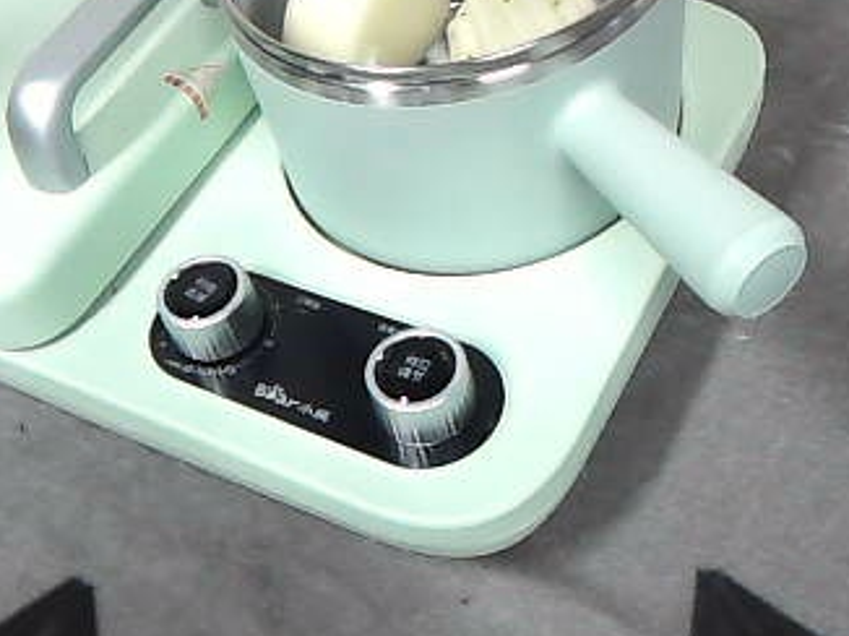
Seen from the wrist camera, should the robot steer its gripper right or left to retreat from the ridged bun @ <524, 9>?

Left

Which direction, left or right as seen in the image, should the smooth bun @ <363, 1> be nudged to get it farther from the ridged bun @ <524, 9>?

Left

After rotating the image 180 degrees, would the steamer be shown lower than the ridged bun @ <524, 9>?

No

